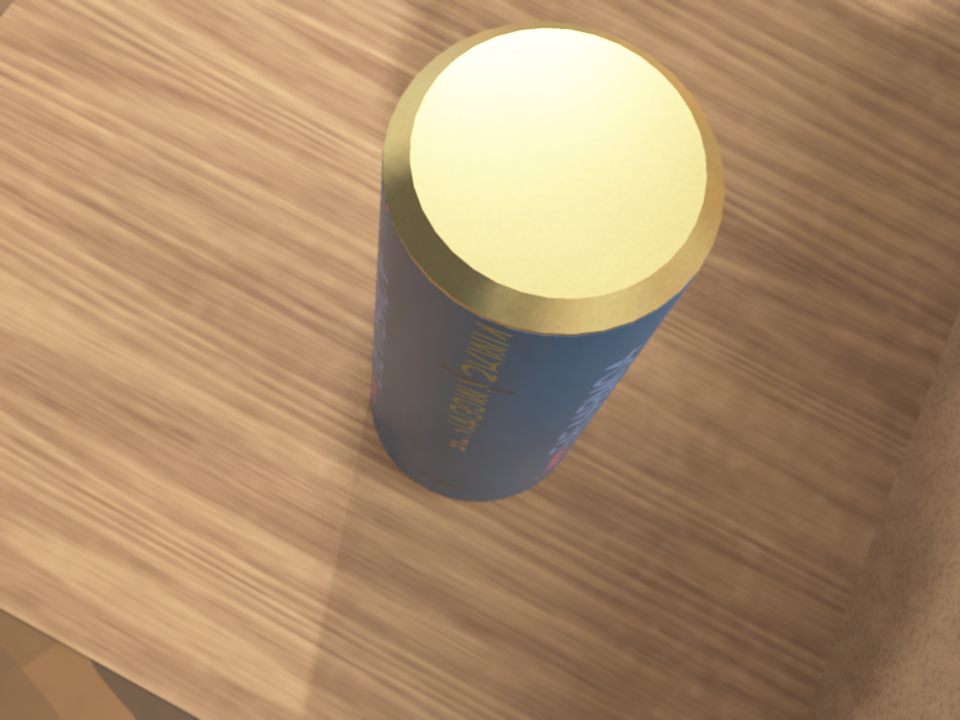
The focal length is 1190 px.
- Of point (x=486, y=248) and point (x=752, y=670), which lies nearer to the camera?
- Point (x=486, y=248), it seems.
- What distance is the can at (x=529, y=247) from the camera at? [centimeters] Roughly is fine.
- It's about 17 cm away.
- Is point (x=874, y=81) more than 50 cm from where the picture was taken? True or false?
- false
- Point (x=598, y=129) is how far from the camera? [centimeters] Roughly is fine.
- Roughly 18 cm from the viewpoint.
